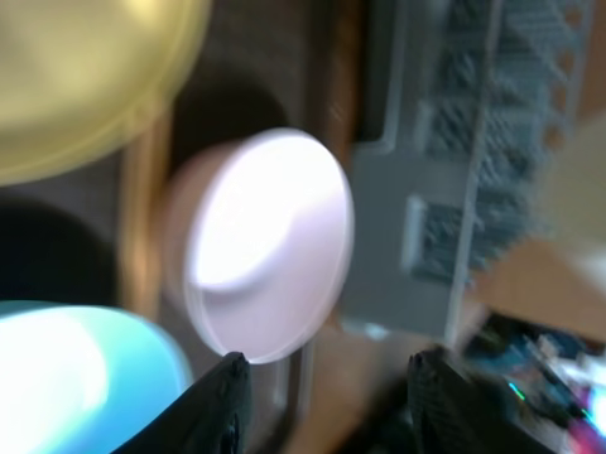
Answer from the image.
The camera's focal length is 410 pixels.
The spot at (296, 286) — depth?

Roughly 0.258 metres from the viewpoint.

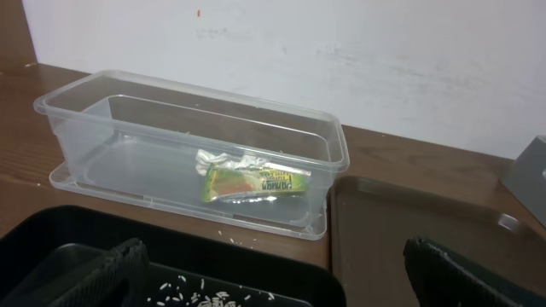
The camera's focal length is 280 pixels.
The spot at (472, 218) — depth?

Roughly 0.408 metres from the viewpoint.

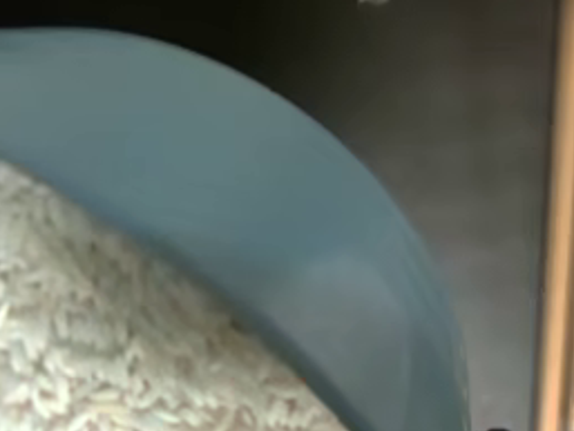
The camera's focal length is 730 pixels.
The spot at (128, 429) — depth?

Roughly 0.119 metres from the viewpoint.

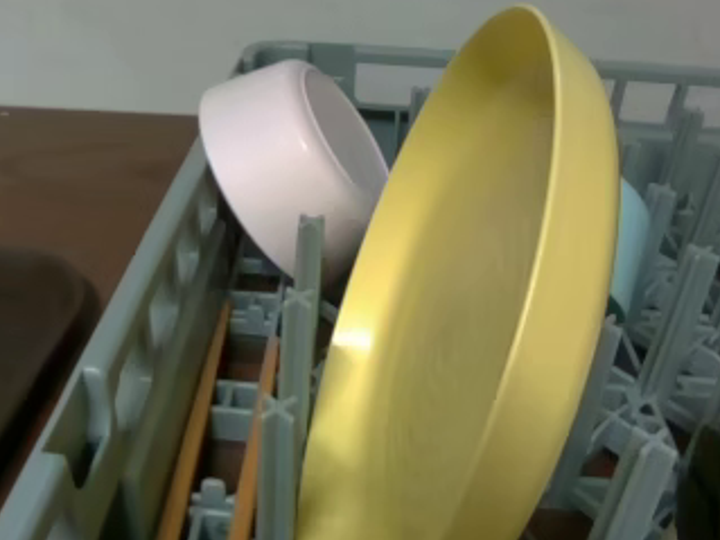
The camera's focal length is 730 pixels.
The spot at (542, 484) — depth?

Roughly 0.141 metres from the viewpoint.

